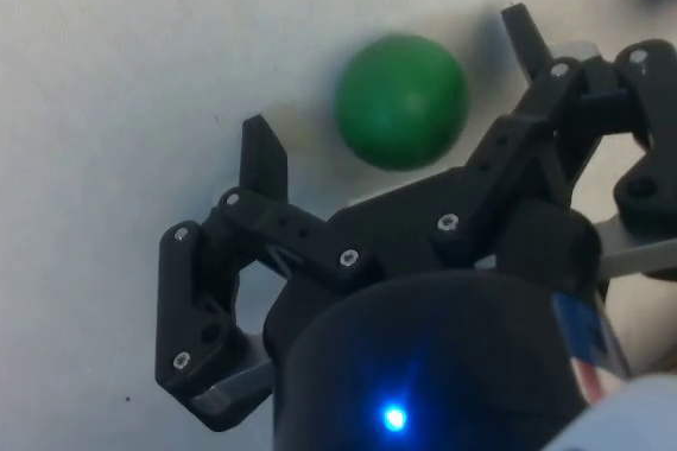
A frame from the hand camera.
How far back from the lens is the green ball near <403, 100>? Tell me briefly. Looking through the camera, the green ball near <403, 100> is about 8.4 in away.
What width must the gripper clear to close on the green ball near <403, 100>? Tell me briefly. The span of the green ball near <403, 100> from edge to edge is 1.7 in.
